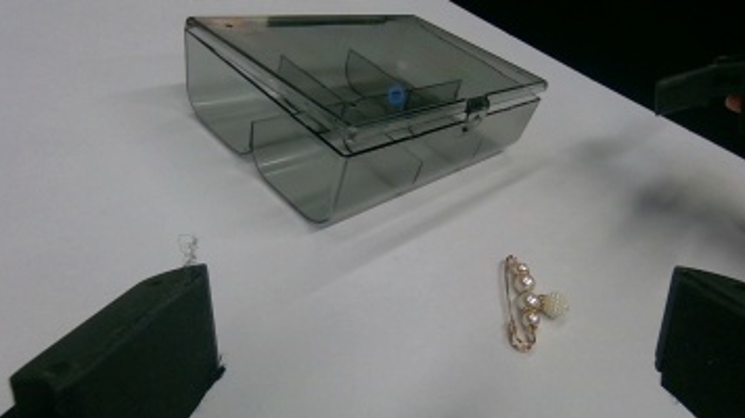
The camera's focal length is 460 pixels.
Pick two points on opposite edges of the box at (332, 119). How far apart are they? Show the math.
Real size ≈ 20.9 cm
Endpoints: (203, 122), (529, 116)
Size in pixels = √((529 - 203)² + (122 - 116)²) = 326 px
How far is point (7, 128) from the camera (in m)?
0.206
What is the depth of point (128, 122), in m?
0.234
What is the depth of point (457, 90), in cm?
33.1
